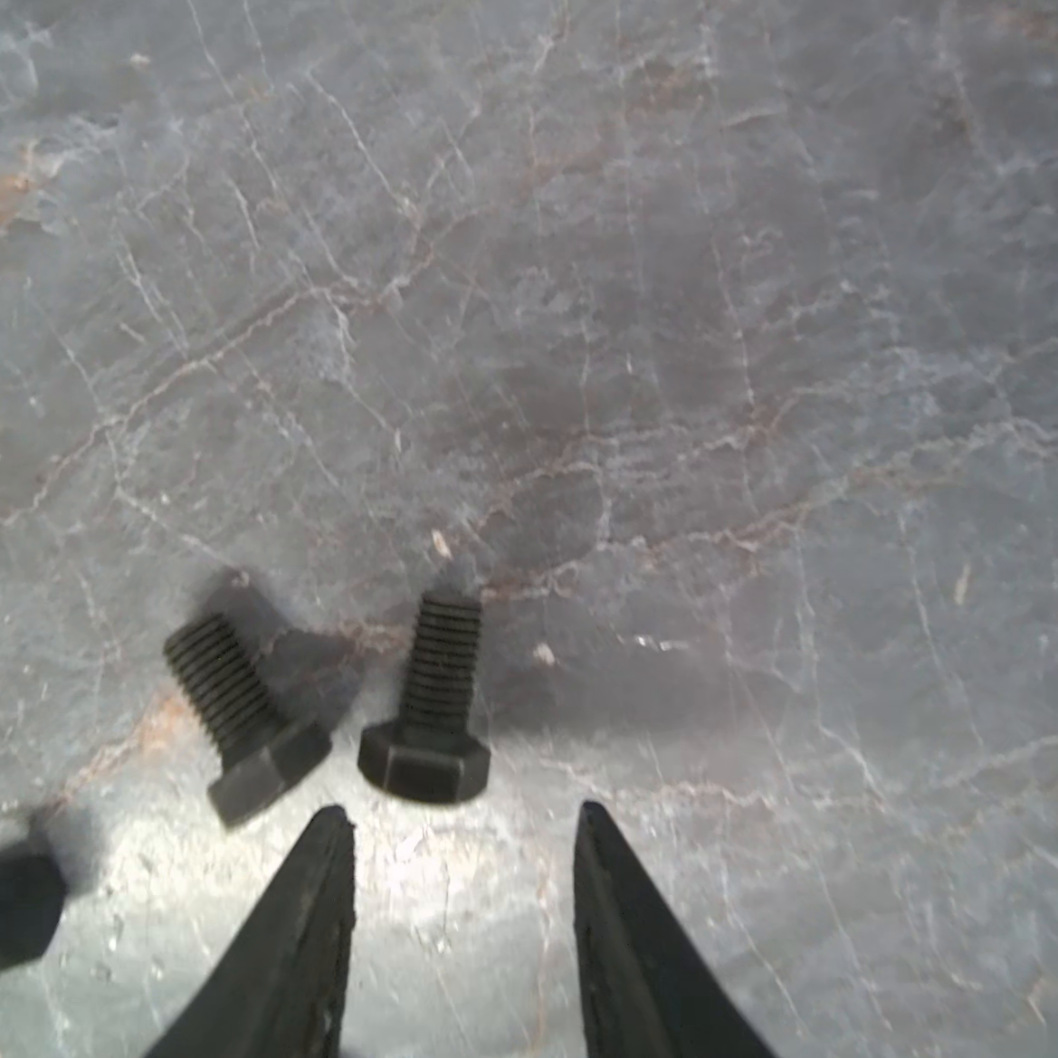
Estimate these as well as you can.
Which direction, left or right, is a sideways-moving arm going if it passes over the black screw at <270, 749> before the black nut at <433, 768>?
right

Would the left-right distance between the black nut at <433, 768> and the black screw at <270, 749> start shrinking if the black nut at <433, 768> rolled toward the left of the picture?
yes

